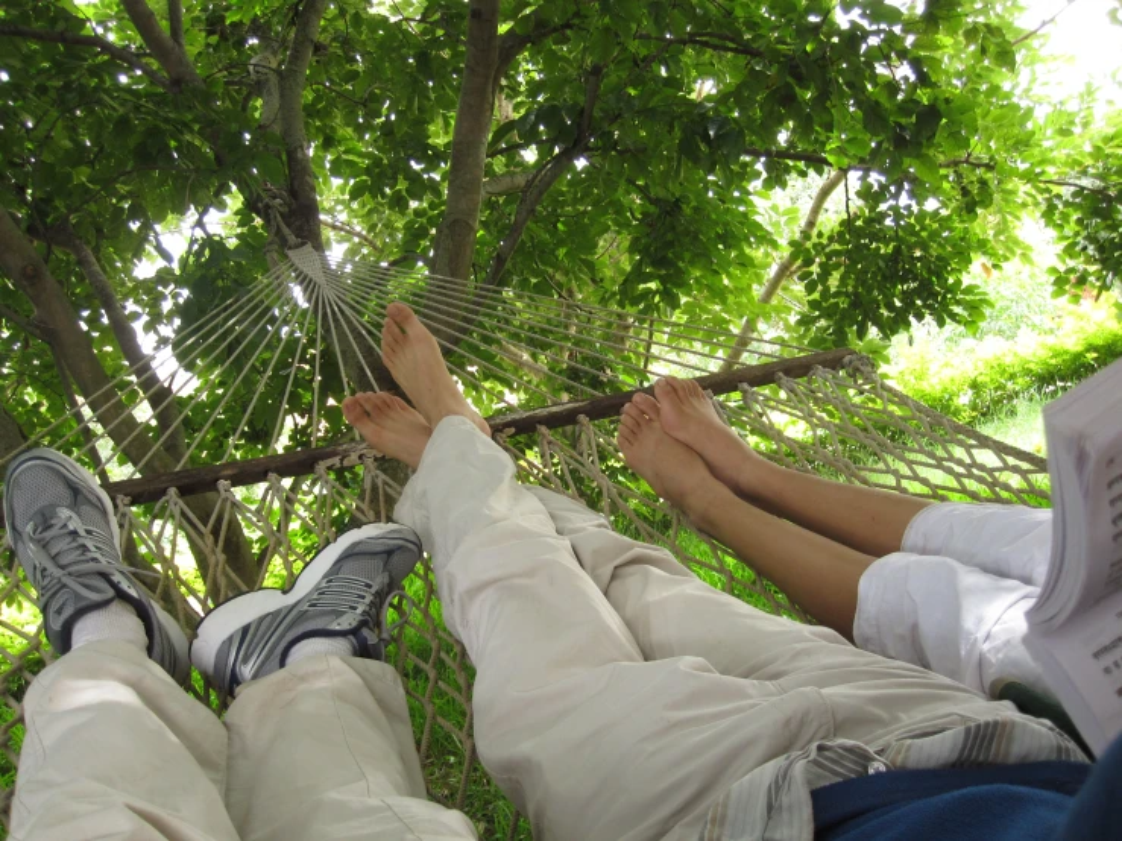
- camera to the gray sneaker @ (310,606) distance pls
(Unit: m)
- 1.36 m
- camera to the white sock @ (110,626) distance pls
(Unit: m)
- 1.28 m
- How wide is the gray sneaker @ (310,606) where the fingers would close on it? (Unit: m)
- 0.11 m
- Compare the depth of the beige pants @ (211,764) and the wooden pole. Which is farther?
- the wooden pole
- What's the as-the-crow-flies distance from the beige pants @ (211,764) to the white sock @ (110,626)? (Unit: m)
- 0.23 m
